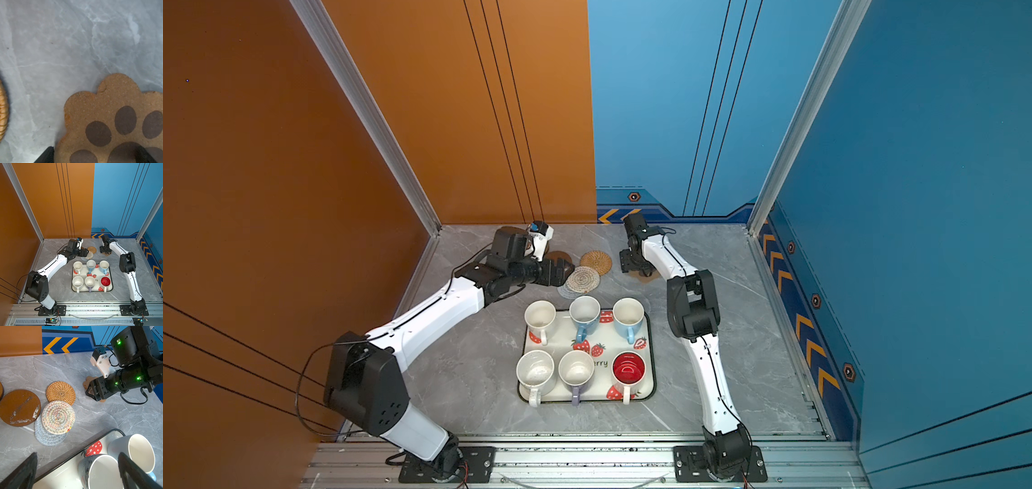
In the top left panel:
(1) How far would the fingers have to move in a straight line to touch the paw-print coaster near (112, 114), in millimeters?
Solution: 35 mm.
